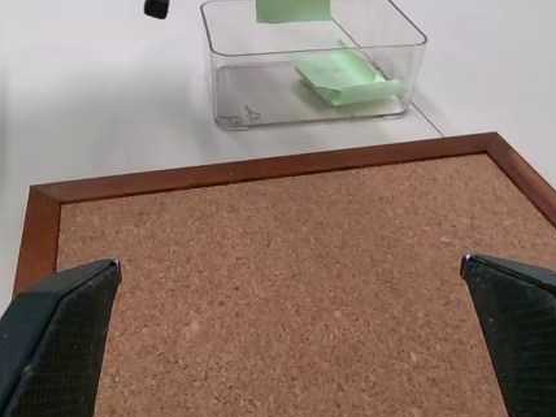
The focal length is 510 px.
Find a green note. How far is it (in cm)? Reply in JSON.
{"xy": [342, 77], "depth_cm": 38.1}
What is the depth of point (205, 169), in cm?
31.2
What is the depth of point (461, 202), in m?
0.29
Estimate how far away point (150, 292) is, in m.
0.24
